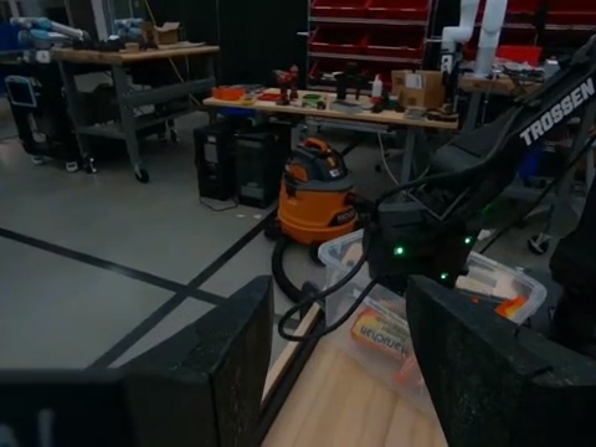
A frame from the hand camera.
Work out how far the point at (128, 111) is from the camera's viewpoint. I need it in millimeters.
~3306 mm.
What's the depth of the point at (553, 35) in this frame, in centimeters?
~334.2 cm.
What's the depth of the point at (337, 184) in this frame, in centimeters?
~228.7 cm.
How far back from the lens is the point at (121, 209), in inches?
~117.2 in.
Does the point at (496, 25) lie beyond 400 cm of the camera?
No.
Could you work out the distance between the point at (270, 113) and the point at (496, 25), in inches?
~62.4 in.
